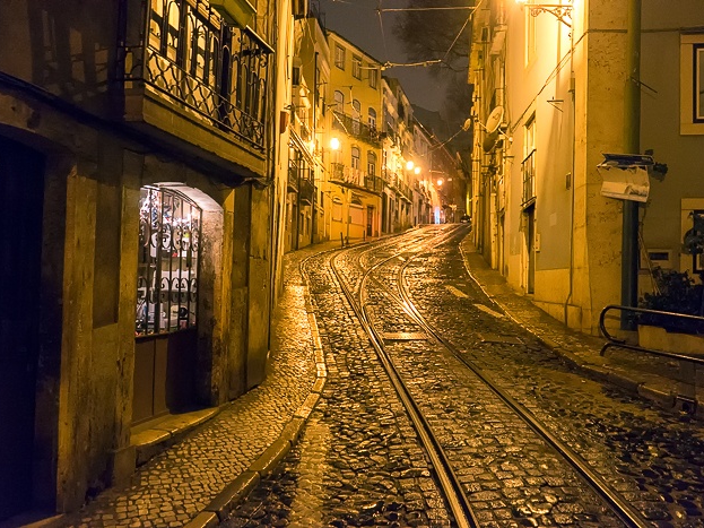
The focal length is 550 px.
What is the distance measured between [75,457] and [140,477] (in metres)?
0.88

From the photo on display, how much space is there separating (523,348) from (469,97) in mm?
40530

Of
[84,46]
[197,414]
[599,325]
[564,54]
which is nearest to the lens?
[84,46]

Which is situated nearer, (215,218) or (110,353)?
(110,353)

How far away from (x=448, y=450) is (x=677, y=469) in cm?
232

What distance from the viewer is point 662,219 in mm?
11878

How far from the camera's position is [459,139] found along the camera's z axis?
77.0 meters

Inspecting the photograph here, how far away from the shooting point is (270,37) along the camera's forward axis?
9473 mm

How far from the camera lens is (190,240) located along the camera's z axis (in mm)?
7331

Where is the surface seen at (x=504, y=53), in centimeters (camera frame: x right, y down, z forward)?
(647, -891, 2321)

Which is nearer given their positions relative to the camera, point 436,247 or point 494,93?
point 494,93

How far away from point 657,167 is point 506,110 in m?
11.0

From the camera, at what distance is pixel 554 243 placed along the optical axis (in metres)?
14.6

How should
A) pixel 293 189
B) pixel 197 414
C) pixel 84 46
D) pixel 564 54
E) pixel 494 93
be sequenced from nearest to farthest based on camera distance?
pixel 84 46, pixel 197 414, pixel 564 54, pixel 494 93, pixel 293 189

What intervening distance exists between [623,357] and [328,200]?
3332 cm

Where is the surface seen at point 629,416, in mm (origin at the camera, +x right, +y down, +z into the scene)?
(3734, 2049, 7352)

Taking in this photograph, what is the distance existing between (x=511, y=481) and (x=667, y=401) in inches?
149

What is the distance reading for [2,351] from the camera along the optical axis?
4501mm

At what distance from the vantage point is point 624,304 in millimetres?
11545

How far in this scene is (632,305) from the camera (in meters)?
11.5

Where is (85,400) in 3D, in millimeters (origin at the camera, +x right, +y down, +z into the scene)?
(-2387, 1224, 4914)

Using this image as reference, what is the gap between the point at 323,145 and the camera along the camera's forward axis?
4110cm

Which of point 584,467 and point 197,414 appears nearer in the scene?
point 584,467
